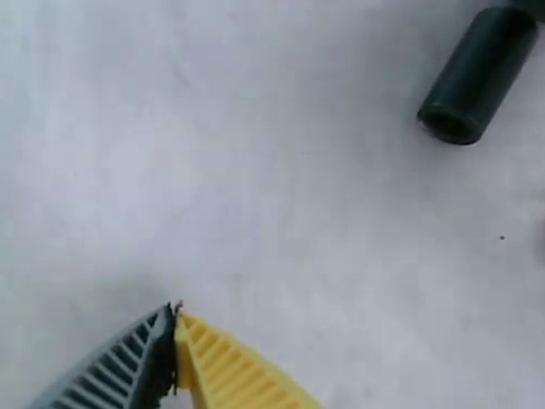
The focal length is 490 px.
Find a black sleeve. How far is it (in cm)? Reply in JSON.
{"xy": [480, 74], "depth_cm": 13.0}
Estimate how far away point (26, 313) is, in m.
0.146
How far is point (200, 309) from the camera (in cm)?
14.1
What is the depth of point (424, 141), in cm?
14.3
